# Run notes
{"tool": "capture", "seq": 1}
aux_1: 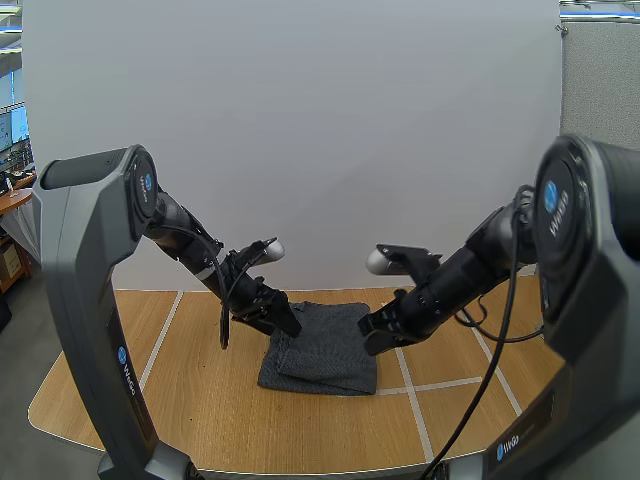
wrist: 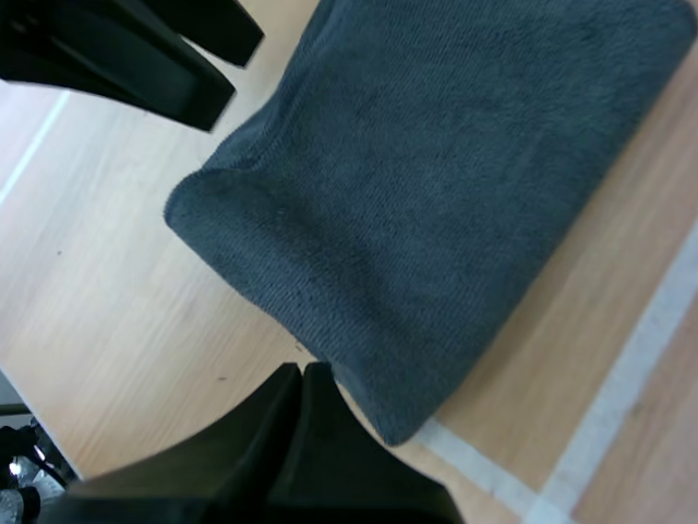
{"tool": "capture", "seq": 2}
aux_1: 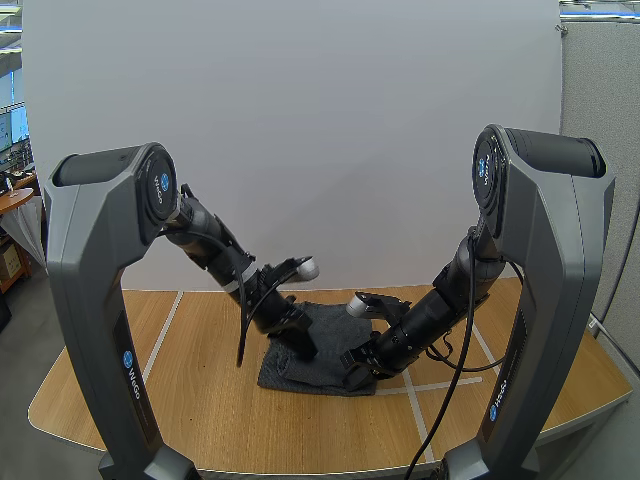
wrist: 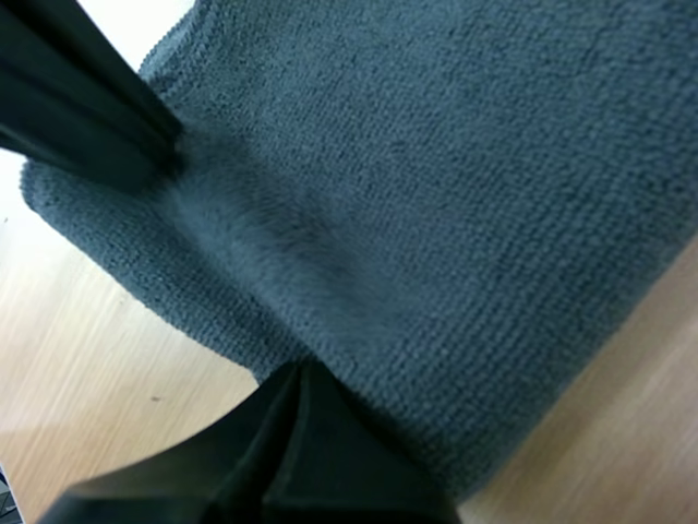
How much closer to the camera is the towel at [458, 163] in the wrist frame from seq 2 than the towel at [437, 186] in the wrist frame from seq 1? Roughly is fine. 124 millimeters
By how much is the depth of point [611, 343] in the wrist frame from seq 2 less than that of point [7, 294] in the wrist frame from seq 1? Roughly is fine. 250 millimeters
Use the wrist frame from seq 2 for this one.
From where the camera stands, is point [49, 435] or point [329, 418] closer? point [329, 418]
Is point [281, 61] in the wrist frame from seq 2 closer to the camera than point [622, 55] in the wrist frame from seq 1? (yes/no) yes
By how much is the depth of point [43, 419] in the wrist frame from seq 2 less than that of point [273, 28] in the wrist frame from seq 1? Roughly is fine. 98 millimeters
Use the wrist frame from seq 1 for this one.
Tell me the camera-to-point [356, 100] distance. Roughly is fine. roughly 244 millimeters
